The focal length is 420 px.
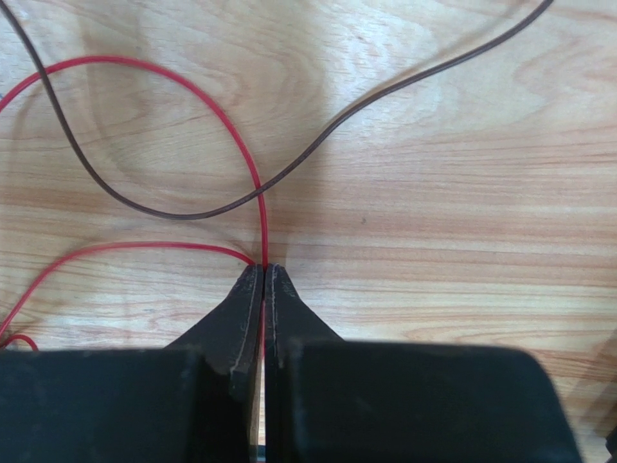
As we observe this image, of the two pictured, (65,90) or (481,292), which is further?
(481,292)

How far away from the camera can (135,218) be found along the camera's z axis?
0.14m

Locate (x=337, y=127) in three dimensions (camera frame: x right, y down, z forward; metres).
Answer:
(0.008, -0.031, 0.126)

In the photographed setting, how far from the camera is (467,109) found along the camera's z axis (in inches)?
4.99

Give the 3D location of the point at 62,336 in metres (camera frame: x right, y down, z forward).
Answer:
(-0.101, 0.043, 0.159)

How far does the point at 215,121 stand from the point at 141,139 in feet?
0.08

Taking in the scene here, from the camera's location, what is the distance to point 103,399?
0.098ft

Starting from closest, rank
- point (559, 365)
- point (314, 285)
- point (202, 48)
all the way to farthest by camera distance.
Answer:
point (202, 48) < point (314, 285) < point (559, 365)

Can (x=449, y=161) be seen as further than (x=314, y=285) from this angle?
No

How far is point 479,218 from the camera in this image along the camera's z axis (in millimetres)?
145

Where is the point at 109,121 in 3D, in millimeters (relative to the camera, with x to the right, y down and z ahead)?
(-61, -33, 120)

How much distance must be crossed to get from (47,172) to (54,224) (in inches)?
0.77

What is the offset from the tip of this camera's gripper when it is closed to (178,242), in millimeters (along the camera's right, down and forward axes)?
(-28, -13, -7)

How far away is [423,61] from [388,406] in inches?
4.30

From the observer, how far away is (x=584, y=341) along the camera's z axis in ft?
0.57

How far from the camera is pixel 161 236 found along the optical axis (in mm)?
140

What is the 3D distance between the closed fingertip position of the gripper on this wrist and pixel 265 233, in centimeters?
1.8

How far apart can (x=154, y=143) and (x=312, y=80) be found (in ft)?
0.17

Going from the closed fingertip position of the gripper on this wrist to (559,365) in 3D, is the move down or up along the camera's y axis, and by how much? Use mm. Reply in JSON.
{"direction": "down", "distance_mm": 38}

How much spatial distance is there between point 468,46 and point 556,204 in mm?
61

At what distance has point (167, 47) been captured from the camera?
0.365 feet

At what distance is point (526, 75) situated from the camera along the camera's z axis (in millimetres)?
123

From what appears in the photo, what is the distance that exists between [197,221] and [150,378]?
0.11 meters

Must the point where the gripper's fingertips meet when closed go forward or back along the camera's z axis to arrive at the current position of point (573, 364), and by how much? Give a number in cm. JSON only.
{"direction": "forward", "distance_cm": 3.2}

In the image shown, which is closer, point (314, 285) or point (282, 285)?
point (282, 285)

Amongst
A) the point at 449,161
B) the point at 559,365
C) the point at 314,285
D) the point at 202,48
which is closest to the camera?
the point at 202,48

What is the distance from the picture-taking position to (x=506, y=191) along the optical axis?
14.1cm
